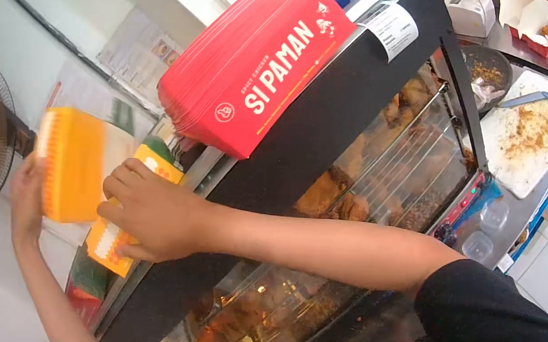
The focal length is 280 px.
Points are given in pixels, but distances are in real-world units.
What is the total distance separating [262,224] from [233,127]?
0.11 metres

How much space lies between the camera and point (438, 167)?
2.071 feet

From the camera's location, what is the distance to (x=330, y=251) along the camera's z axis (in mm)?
263

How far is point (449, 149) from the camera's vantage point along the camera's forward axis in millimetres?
626

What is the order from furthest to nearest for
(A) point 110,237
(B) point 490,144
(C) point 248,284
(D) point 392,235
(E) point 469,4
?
(E) point 469,4, (B) point 490,144, (C) point 248,284, (A) point 110,237, (D) point 392,235

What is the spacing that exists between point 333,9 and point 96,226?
37.9 cm

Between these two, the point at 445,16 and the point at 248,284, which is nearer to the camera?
the point at 445,16

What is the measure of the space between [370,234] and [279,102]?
15.8 cm

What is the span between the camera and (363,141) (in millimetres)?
448

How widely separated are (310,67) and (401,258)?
209mm

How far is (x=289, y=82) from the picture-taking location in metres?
0.24

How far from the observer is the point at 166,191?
0.30m

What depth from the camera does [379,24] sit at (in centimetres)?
27.3

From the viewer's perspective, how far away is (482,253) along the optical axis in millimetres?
544

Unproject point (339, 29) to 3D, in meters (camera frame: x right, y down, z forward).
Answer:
(0.060, -0.139, 0.238)

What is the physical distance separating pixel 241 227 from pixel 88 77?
84.5cm

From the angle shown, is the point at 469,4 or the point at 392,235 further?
the point at 469,4

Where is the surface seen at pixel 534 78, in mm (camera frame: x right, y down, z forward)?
(933, -341, 611)

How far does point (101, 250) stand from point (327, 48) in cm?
35.6

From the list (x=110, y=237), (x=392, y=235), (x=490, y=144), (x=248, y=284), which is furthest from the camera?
(x=490, y=144)

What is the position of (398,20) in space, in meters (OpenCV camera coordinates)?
(0.144, -0.183, 0.268)

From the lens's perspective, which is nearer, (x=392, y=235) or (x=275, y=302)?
(x=392, y=235)

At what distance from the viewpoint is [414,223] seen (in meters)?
0.63
